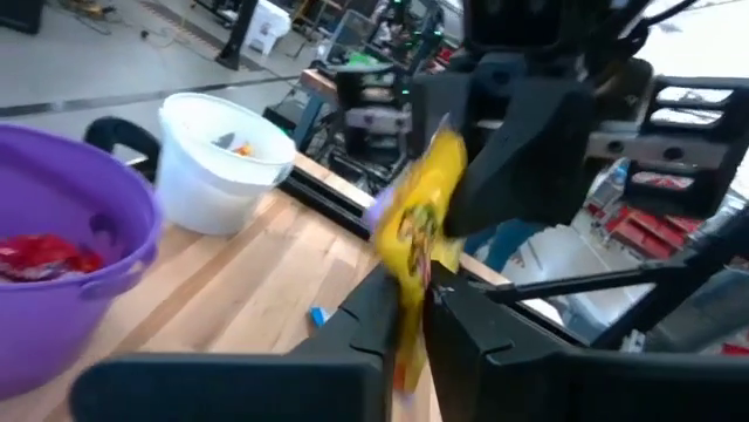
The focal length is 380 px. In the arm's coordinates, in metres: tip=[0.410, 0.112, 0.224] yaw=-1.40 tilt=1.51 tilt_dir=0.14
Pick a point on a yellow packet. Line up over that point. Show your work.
Yellow packet: at (418, 229)
Where the gripper would land: (412, 280)
Gap right in the picture ~ -0.009 m
Gap up in the picture ~ -0.008 m (as if seen from straight overhead; perspective puts the point's pixel above the landing spot)
Picture right, in the arm's axes = (cos(yaw), sin(yaw)) = (cos(-1.40), sin(-1.40)) = (0.170, -0.985)
Picture up, in the arm's axes = (-sin(yaw), cos(yaw)) = (0.985, 0.170)
Move = gap right * picture right + gap up * picture up = -0.009 * (0.170, -0.985) + (-0.008) * (0.985, 0.170) = (-0.009, 0.008) m
Goal = tip + move = (0.410, 0.112) + (-0.009, 0.008) = (0.401, 0.120) m
Length of the move = sqrt((-0.009)**2 + 0.008**2) = 0.012 m
Lined up before the move (within 0.02 m)? 0.012 < 0.02, so yes
